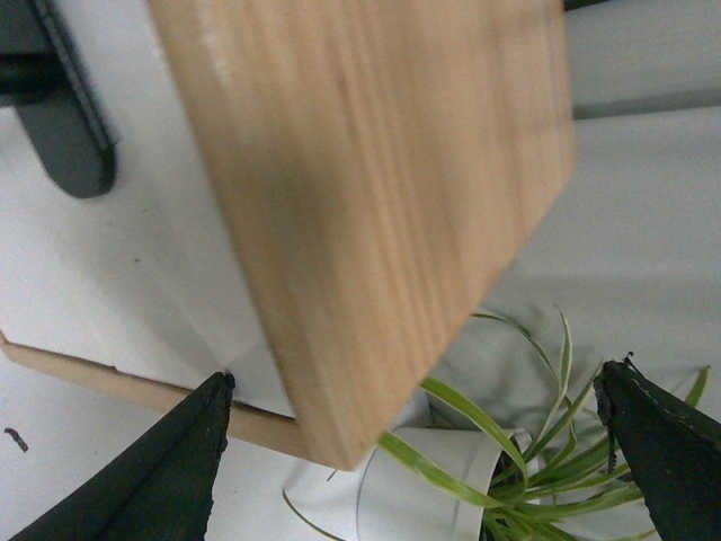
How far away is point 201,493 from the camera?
8.6 centimetres

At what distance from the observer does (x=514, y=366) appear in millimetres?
433

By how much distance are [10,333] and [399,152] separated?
190mm

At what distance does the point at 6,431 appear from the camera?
21.1 centimetres

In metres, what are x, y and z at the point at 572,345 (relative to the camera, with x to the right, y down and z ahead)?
(0.185, 0.061, 0.390)

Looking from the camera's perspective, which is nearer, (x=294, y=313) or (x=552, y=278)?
(x=294, y=313)

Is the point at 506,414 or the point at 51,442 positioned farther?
the point at 506,414

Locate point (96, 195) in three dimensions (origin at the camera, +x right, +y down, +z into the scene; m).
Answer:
(-0.055, -0.017, 0.093)

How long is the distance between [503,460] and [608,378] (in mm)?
335

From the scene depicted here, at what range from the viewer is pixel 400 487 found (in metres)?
0.404

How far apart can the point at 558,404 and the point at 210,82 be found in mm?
389

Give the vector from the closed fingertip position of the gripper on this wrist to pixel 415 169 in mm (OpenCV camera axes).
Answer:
(5, -48, 8)

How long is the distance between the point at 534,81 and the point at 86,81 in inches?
7.29

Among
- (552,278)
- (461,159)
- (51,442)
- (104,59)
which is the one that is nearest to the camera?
(104,59)

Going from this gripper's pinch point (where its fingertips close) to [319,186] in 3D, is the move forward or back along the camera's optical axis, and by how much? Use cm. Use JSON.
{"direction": "back", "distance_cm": 2.1}

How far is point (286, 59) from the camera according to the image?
2.88 inches

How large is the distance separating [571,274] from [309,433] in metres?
0.335

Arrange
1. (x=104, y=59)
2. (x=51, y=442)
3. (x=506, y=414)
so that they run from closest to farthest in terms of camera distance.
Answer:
(x=104, y=59) < (x=51, y=442) < (x=506, y=414)

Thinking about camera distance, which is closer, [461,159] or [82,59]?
[82,59]

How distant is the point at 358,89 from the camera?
9.0 centimetres

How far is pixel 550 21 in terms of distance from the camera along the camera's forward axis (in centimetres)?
23.1

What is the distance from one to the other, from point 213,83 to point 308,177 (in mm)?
21

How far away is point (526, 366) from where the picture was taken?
42.5cm

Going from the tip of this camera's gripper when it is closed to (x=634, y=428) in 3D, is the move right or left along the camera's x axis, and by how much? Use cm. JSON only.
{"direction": "right", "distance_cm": 4.7}

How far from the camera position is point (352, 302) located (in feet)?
0.285

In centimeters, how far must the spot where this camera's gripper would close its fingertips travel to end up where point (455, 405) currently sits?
29.2

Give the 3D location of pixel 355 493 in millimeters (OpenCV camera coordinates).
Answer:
(-5, 207, 425)
